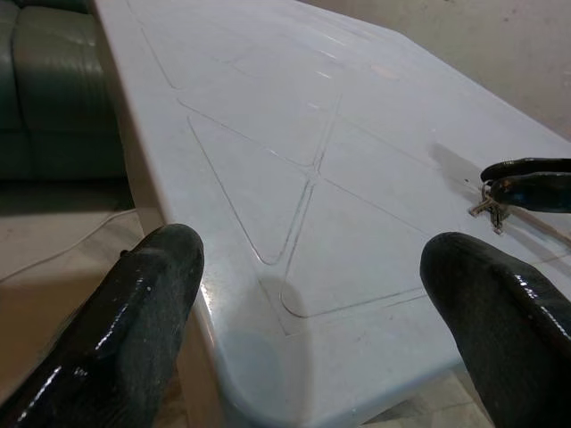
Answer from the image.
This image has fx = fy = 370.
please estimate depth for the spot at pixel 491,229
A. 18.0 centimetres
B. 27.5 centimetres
B. 27.5 centimetres
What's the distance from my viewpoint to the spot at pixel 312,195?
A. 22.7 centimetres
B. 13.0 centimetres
A. 22.7 centimetres
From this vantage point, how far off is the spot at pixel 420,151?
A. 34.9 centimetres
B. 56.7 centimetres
A. 34.9 centimetres
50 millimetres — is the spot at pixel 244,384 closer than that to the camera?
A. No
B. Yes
A. No
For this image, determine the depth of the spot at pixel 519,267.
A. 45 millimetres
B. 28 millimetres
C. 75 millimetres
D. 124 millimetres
C. 75 millimetres
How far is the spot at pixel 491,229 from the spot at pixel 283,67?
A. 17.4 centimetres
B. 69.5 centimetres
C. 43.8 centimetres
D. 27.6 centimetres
D. 27.6 centimetres
